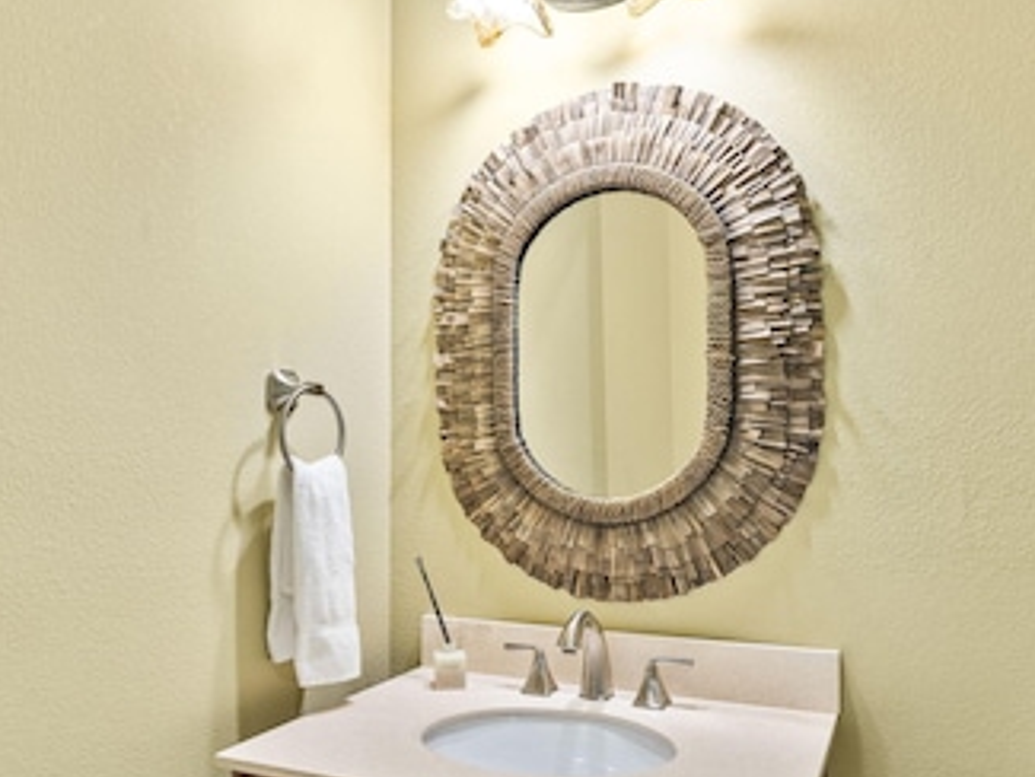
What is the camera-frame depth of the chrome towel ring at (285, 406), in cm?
153.6
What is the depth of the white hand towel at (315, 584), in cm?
148.3
